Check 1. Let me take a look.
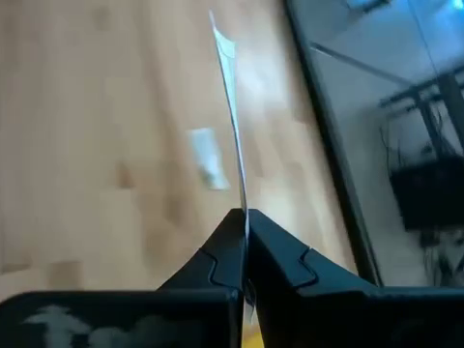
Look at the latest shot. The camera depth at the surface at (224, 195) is 29.4 centimeters.
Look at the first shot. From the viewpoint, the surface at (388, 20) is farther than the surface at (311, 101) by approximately 278.7 centimeters.
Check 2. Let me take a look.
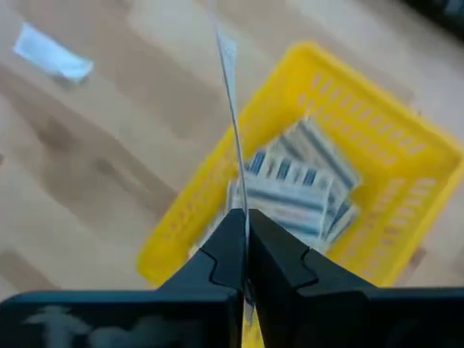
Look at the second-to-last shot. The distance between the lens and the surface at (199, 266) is 6.6 centimeters.
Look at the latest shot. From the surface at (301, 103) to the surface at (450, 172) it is 9.4 centimeters.
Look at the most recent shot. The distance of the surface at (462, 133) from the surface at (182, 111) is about 20.2 centimeters.
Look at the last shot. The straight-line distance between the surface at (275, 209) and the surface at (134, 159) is 10.4 centimeters.
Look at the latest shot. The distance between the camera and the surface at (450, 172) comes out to 16.9 centimeters.
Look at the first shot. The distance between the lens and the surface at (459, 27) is 295.1 centimeters.
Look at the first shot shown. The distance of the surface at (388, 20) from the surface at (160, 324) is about 390.2 centimeters.
